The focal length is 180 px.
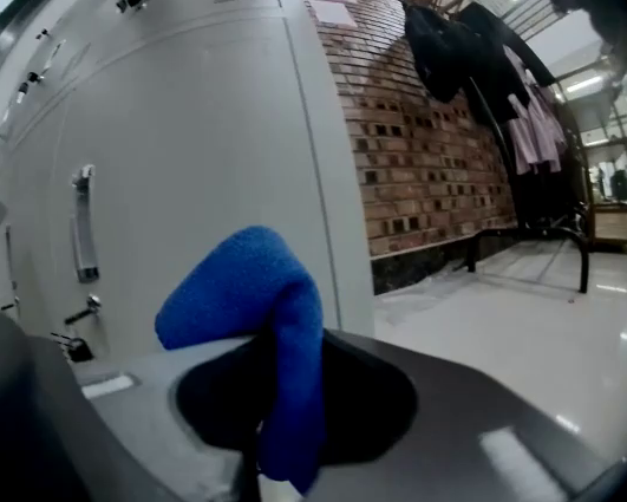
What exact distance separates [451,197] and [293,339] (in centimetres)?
89.9

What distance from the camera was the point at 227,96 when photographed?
102mm

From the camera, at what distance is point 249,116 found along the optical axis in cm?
10.7

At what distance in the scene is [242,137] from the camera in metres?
0.108

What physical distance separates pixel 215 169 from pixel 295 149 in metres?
0.059

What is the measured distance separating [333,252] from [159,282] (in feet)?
0.432

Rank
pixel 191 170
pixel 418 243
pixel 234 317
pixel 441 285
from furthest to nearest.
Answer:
1. pixel 418 243
2. pixel 441 285
3. pixel 191 170
4. pixel 234 317

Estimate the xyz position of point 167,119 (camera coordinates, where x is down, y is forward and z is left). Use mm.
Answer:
(-104, 94, 115)

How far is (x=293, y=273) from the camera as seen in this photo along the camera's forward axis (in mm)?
90

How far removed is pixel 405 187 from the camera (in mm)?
620

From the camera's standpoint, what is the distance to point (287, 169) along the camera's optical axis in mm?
116

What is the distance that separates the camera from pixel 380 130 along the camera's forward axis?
1.926ft

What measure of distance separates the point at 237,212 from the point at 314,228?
54mm

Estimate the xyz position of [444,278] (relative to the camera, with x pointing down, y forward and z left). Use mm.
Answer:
(98, 550, -455)

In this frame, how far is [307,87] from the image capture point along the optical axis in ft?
0.369

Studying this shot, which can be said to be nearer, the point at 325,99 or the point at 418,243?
the point at 325,99

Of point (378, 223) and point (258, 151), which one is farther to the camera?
point (378, 223)

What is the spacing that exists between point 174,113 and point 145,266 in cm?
12.3

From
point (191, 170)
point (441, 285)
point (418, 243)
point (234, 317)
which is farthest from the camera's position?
point (418, 243)

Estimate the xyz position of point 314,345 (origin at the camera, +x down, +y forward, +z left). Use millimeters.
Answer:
(49, 87, -1)

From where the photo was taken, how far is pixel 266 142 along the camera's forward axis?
112mm

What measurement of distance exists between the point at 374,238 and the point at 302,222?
1.758 feet

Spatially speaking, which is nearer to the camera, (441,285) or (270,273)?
(270,273)
